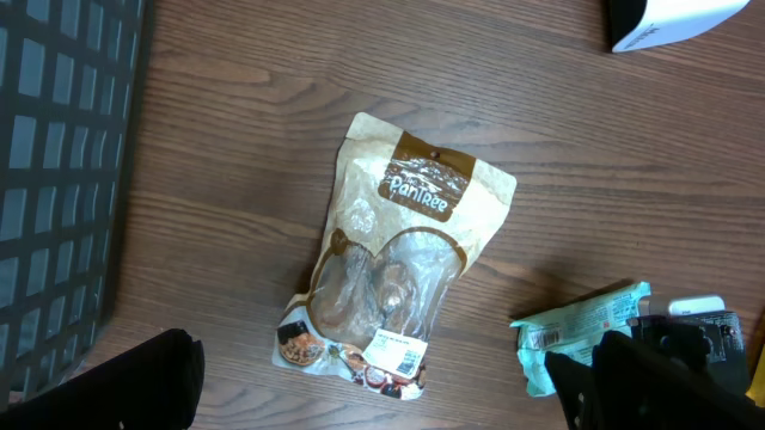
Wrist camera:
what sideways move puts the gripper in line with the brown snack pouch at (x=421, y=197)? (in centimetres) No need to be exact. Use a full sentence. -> The left/right displacement of the brown snack pouch at (x=421, y=197) relative to the tool tip is 3 cm to the right.
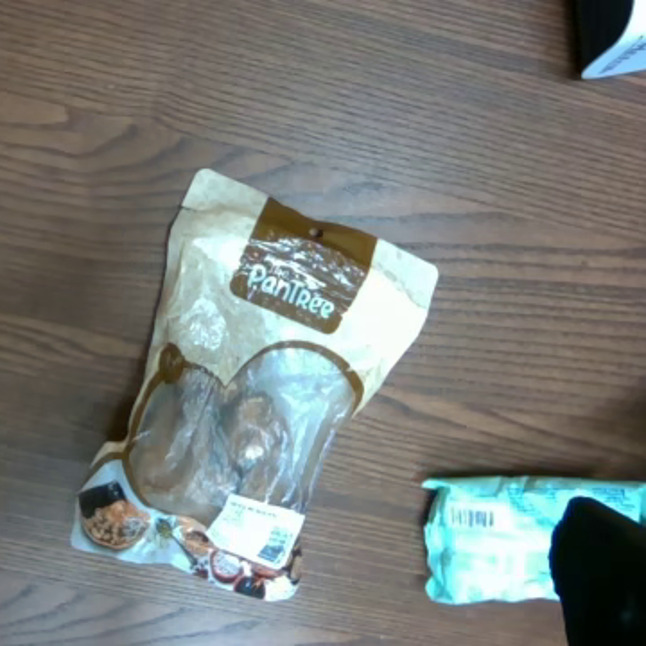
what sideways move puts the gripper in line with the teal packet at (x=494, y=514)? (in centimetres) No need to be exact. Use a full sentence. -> The left/right displacement of the teal packet at (x=494, y=514) relative to the tool tip is 15 cm to the right.
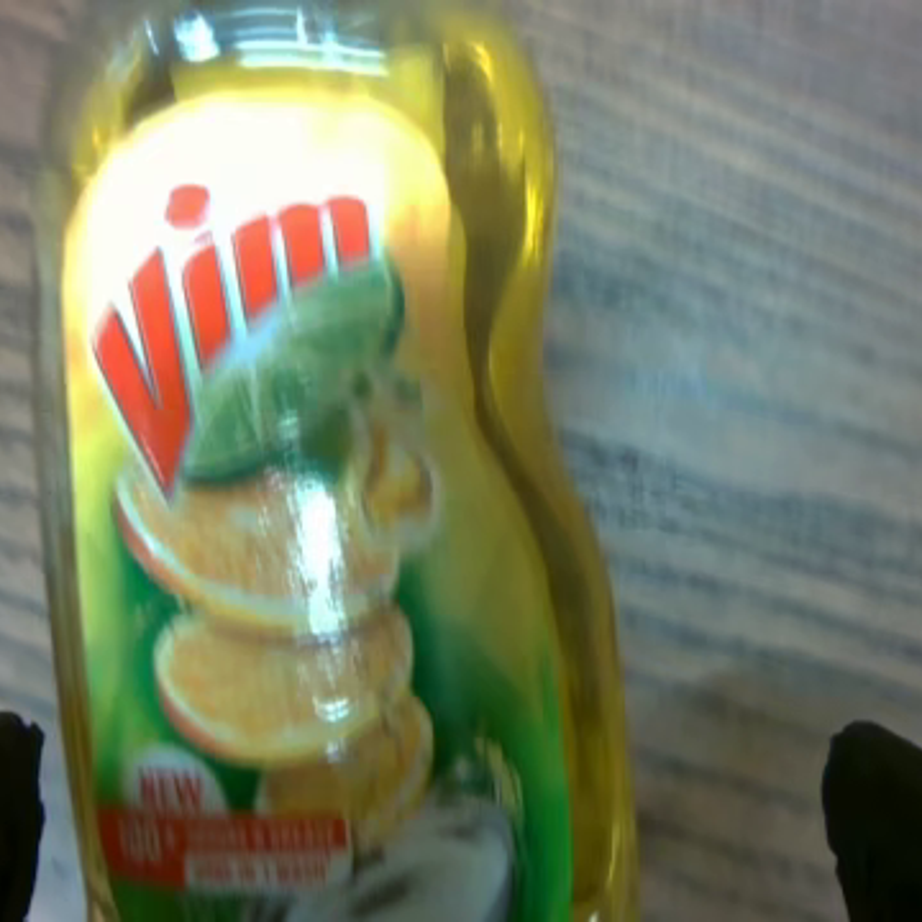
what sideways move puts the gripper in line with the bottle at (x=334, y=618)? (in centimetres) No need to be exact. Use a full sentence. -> The left/right displacement of the bottle at (x=334, y=618) relative to the tool tip is 1 cm to the left.
